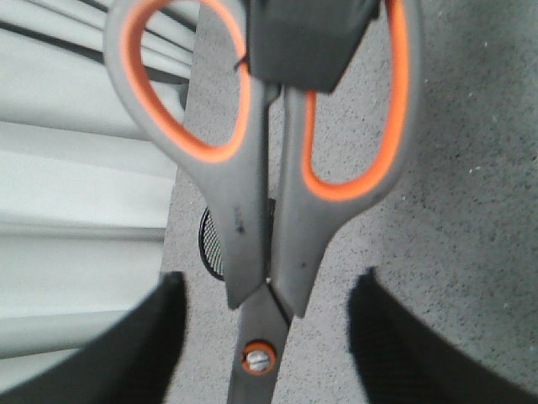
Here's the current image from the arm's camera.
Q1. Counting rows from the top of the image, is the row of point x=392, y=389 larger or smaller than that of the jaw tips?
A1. larger

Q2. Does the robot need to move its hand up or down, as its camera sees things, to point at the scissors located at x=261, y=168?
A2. up

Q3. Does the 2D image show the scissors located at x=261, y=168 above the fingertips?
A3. yes

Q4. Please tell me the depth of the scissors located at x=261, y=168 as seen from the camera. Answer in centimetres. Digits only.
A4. 9.4

